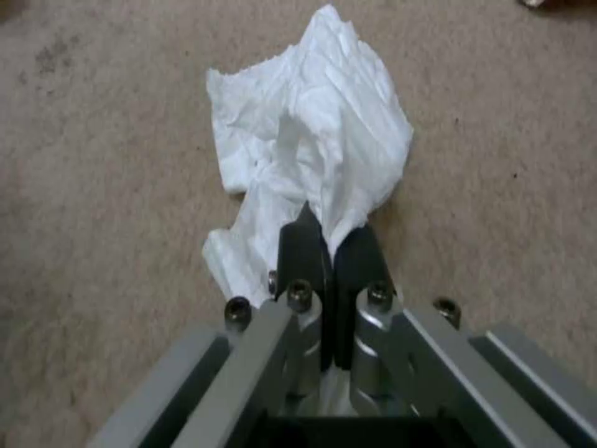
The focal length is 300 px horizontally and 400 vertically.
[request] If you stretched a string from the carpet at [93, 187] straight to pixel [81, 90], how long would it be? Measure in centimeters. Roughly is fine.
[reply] ~6cm.
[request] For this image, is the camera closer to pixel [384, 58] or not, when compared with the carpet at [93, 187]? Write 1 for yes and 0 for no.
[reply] 0
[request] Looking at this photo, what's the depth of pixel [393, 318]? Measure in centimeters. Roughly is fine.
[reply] ~8cm.
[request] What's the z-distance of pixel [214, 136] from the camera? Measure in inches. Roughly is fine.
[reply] ~6in.
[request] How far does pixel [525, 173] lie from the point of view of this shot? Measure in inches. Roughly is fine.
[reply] ~5in.
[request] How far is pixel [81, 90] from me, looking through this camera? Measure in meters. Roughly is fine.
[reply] ~0.16m.
